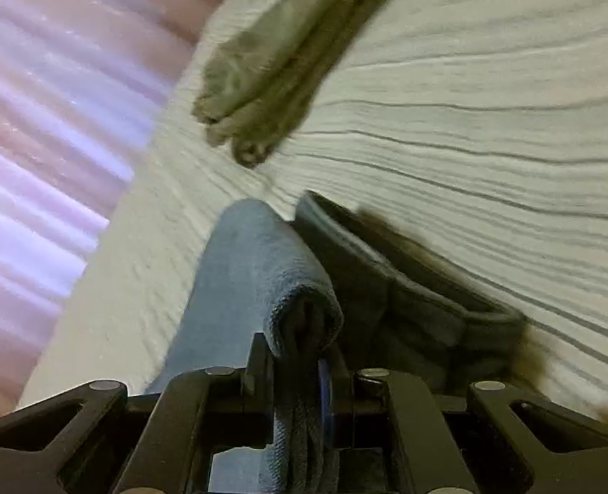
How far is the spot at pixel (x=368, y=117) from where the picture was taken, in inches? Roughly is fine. Close to 14 in.
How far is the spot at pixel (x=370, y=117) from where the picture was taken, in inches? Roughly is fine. Close to 13 in.
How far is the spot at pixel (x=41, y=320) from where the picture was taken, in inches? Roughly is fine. Close to 74 in.
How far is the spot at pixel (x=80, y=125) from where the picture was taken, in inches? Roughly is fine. Close to 68 in.
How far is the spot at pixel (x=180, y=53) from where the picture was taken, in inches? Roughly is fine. Close to 70 in.
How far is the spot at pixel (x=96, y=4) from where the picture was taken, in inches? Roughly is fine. Close to 64 in.
